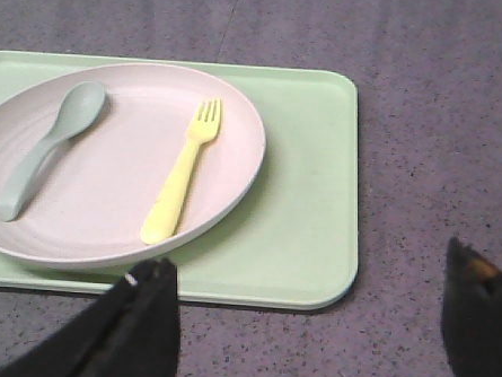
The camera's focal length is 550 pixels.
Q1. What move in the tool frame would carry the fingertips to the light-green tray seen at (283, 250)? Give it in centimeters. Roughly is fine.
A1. Left 1 cm, then down 13 cm, then forward 23 cm.

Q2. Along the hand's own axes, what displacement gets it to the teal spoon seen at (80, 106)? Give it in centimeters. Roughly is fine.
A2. Left 19 cm, then down 6 cm, then forward 35 cm.

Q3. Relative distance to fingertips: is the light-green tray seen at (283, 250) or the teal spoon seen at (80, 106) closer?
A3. The light-green tray.

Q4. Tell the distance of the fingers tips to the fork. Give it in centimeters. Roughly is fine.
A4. 28 cm.

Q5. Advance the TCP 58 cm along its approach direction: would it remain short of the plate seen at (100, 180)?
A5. No.

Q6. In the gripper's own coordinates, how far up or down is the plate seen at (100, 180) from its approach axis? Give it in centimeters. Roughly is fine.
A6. Down 10 cm.

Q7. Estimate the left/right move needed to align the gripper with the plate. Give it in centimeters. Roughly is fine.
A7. Left 15 cm.

